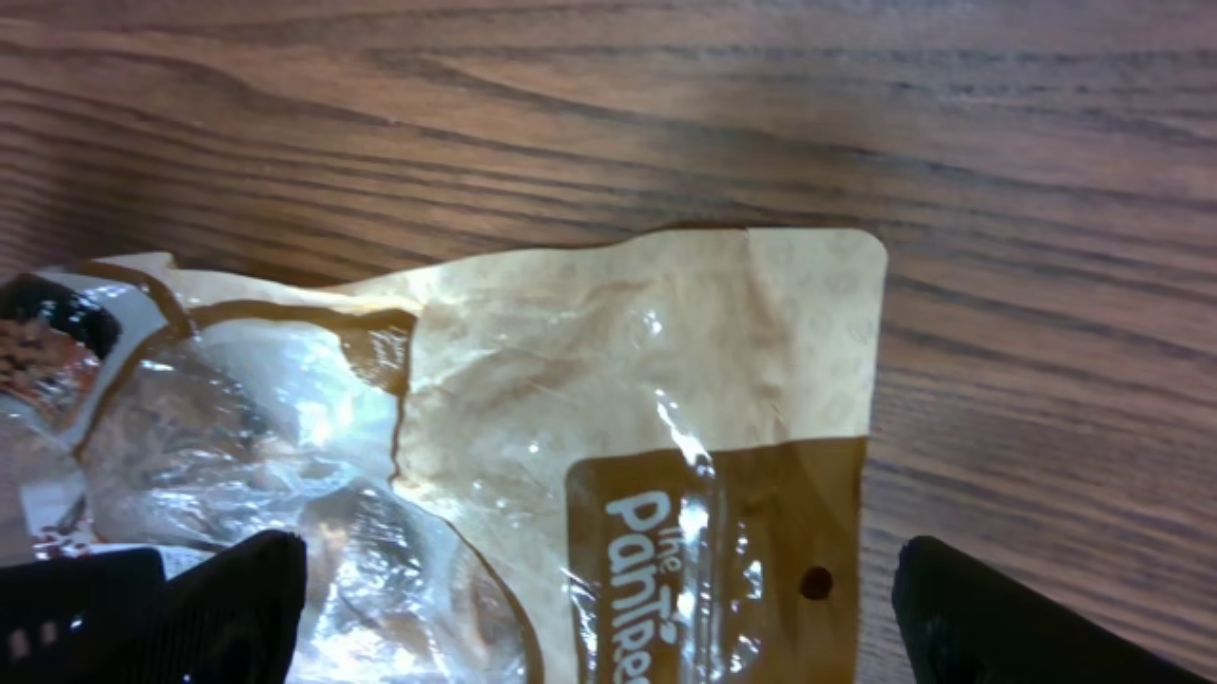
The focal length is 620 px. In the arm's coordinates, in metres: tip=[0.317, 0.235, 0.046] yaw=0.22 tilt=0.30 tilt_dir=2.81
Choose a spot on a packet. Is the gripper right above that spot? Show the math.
Packet: pixel (615, 449)
Where the gripper would land: (655, 442)
Offset right in the picture ≈ -0.009 m
Offset up in the picture ≈ -0.002 m
Picture right, in the arm's axes = (cos(yaw), sin(yaw)) = (cos(0.22), sin(0.22)) = (0.976, 0.218)
Picture up, in the arm's axes = (-sin(yaw), cos(yaw)) = (-0.218, 0.976)
Move = offset right · picture right + offset up · picture up = -0.009 · (0.976, 0.218) + (-0.002) · (-0.218, 0.976) = (-0.008, -0.004) m
New position = tip + move = (0.317, 0.235) + (-0.008, -0.004) = (0.309, 0.231) m
Length of the move = √((-0.008)² + (-0.004)²) = 0.009 m
Lined up (within 0.02 m)? 0.009 < 0.02, so yes
